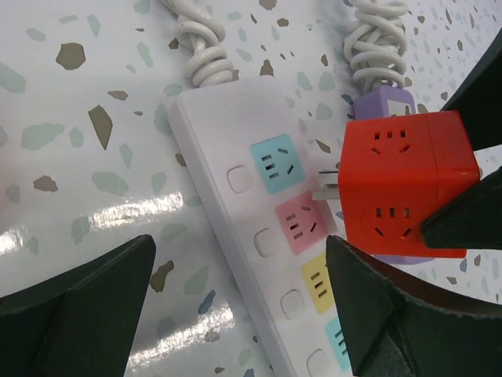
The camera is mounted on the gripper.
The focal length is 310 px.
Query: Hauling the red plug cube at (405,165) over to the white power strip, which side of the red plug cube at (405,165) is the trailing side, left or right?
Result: right
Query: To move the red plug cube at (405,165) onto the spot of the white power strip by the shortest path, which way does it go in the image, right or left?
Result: left
